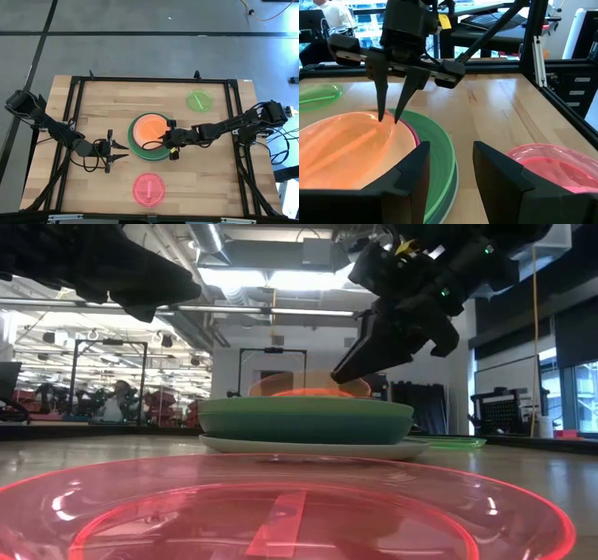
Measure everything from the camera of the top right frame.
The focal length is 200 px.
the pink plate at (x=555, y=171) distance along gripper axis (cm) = 15
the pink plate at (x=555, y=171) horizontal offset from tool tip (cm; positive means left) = -17
